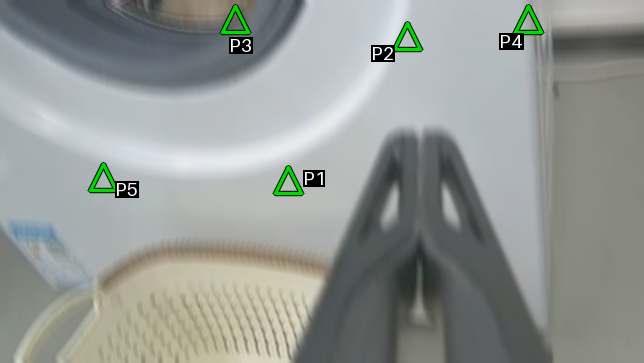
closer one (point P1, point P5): point P1
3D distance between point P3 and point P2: 23 cm
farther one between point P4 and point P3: point P3
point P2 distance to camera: 38 cm
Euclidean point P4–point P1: 25 cm
